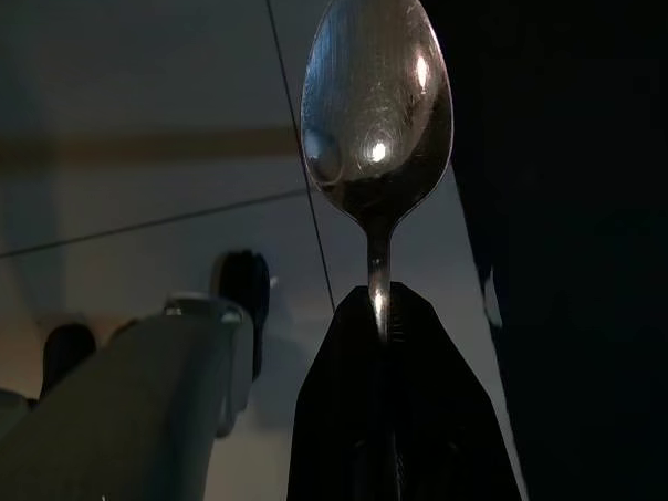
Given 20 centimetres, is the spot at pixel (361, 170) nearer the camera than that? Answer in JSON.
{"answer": true}
